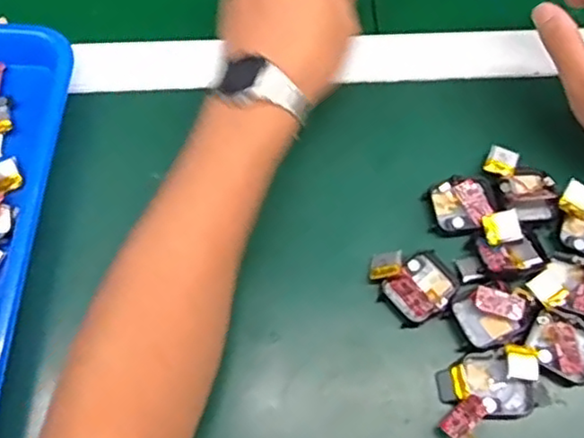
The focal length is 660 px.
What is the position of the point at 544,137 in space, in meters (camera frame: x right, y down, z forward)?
(0.179, -0.057, 0.460)

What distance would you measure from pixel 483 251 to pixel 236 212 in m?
0.168

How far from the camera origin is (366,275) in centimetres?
42.7

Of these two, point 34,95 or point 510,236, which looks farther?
point 34,95

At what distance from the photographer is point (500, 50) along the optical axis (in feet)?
1.582

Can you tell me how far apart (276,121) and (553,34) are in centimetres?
18.0

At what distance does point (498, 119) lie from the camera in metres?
0.462

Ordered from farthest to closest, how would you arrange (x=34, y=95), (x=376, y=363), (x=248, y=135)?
(x=34, y=95)
(x=376, y=363)
(x=248, y=135)

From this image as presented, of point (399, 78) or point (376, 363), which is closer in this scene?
point (376, 363)

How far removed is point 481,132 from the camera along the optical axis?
0.460 metres

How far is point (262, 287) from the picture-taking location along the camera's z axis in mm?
419

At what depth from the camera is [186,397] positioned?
327 millimetres

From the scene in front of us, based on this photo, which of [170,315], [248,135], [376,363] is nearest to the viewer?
[170,315]

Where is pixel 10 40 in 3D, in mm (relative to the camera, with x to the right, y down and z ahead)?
(-197, -125, 467)

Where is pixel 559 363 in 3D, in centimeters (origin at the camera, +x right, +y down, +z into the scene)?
(16.3, 8.8, 39.5)

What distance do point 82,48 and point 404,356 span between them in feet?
1.027

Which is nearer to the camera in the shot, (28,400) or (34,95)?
(28,400)

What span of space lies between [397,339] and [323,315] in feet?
0.162

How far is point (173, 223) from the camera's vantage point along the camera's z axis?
0.348m

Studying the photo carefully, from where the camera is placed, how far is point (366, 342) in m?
0.412

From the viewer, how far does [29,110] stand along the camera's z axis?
1.515ft

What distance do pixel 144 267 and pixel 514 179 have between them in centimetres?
25.2

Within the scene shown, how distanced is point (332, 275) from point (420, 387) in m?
0.089
